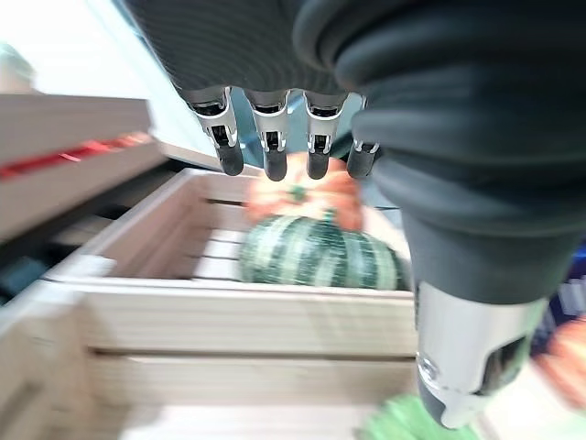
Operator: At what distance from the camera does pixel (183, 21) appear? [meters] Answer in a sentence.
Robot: Pixel (183, 21) is at a depth of 0.063 meters.
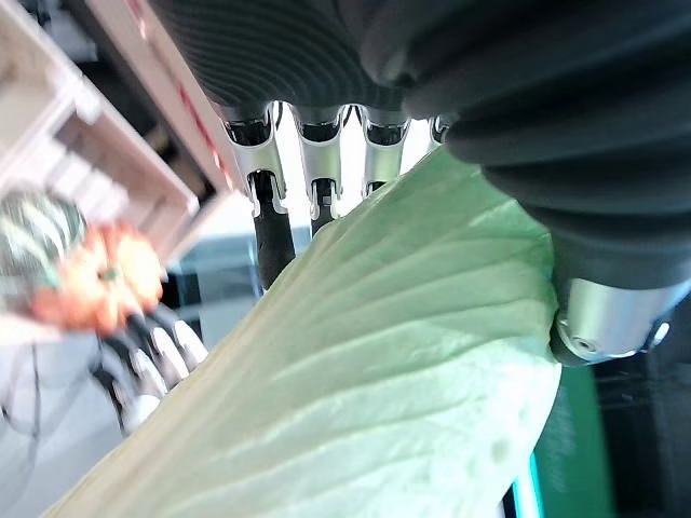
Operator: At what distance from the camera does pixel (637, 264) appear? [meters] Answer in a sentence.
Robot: Pixel (637, 264) is at a depth of 0.070 meters.
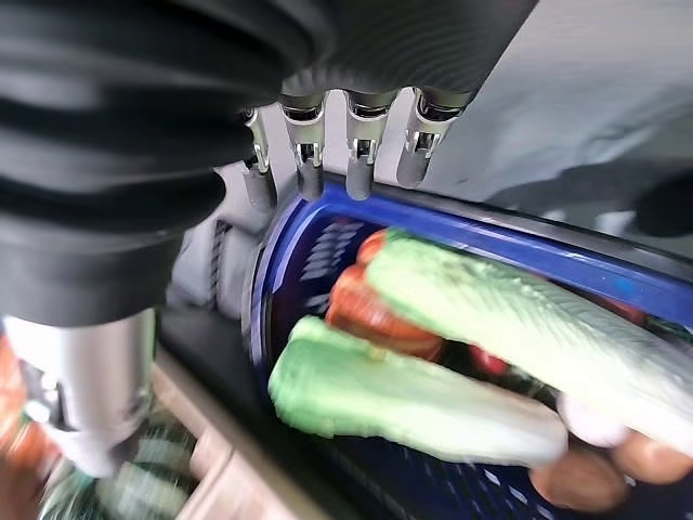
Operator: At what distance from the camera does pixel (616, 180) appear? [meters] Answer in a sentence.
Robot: Pixel (616, 180) is at a depth of 0.494 meters.
